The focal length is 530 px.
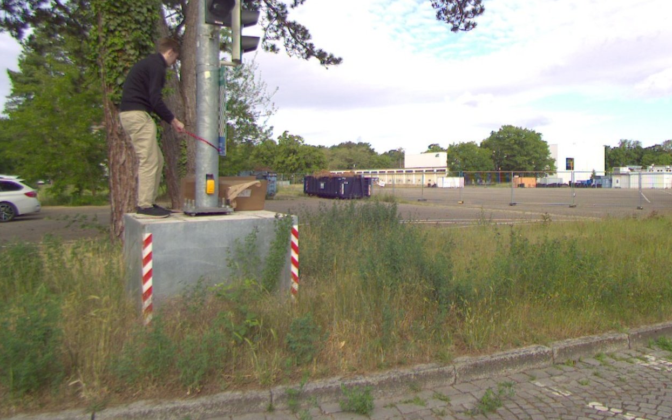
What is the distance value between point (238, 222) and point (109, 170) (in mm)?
3799

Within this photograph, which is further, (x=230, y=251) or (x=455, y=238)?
(x=455, y=238)

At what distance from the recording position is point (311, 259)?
23.5 feet

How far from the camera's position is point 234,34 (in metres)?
5.50

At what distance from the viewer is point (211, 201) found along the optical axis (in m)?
5.63

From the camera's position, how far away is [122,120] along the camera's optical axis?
5.06 meters

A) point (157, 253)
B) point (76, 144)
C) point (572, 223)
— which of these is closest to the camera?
point (157, 253)

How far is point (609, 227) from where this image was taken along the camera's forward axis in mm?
10919

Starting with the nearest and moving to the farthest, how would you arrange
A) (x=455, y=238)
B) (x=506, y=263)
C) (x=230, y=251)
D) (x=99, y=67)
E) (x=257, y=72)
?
1. (x=230, y=251)
2. (x=506, y=263)
3. (x=99, y=67)
4. (x=455, y=238)
5. (x=257, y=72)

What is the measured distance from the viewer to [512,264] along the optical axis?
19.4 ft

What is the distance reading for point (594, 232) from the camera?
34.6 feet

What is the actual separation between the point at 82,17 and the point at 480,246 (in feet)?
22.5

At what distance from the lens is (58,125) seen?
85.3 feet

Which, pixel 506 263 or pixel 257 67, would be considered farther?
pixel 257 67

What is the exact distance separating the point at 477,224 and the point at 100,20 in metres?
8.22

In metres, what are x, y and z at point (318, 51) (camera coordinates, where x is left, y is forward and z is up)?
(0.49, 14.93, 4.32)

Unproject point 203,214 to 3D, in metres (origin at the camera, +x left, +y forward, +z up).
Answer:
(1.32, 5.54, -0.03)

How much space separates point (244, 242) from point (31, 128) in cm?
2796

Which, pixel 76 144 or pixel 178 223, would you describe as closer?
pixel 178 223

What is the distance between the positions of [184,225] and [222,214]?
1.73 ft

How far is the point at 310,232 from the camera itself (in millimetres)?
8359

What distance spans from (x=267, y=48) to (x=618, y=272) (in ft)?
36.8

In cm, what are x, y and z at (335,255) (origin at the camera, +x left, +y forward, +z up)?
(-1, 671, -53)
